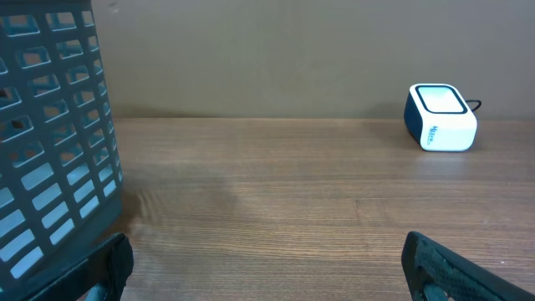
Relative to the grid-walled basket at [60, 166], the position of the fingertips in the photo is lower.
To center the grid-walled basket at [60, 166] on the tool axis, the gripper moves 0.191 m left and 0.050 m down.
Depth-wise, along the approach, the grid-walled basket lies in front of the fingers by 0.146 m.
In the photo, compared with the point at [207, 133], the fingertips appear lower.
